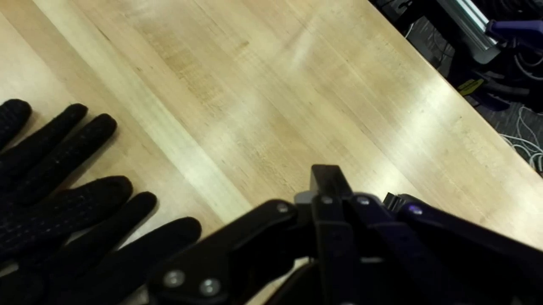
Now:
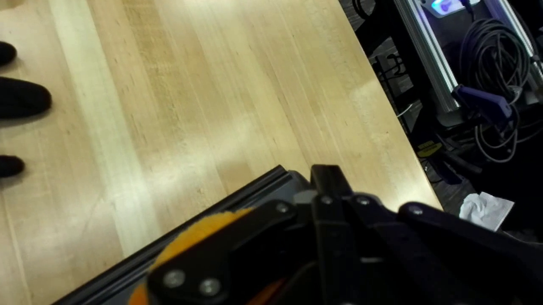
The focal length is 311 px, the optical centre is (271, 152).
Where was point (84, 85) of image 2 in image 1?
[212, 196]
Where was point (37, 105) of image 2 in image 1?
[197, 236]
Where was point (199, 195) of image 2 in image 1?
hidden
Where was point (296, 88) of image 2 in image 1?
[371, 113]
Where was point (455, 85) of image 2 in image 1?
[486, 22]
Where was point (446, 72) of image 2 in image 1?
[473, 12]
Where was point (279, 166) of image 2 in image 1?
[389, 194]
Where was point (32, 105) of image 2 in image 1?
[195, 238]
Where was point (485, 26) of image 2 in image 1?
out of view
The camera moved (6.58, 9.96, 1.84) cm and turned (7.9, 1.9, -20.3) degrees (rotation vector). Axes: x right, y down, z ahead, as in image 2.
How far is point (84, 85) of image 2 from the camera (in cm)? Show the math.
Match in image 1: (212, 196)
Lens distortion: small
With the camera's turn undone = (212, 196) rotated by (-7.9, -1.9, 20.3) degrees = (180, 214)
Disparity in y = 214 − 85 = 129 px
Pixels from centre = 214 − 152 = 62 px
Depth = (focal length × move down − pixels from centre × move ahead) / disparity = (311 × 9.96 − 62 × 1.84) / 129 = (3097.56 − 114.08) / 129 = 2983.48 / 129 = 23.1 cm
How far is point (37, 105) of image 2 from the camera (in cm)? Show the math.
Match in image 1: (197, 236)
Lens distortion: small
With the camera's turn undone = (197, 236) rotated by (-7.9, -1.9, 20.3) degrees = (149, 249)
Disparity in y = 249 − 105 = 144 px
Pixels from centre = 249 − 152 = 97 px
Depth = (focal length × move down − pixels from centre × move ahead) / disparity = (311 × 9.96 − 97 × 1.84) / 144 = (3097.56 − 178.48) / 144 = 2919.08 / 144 = 20.3 cm
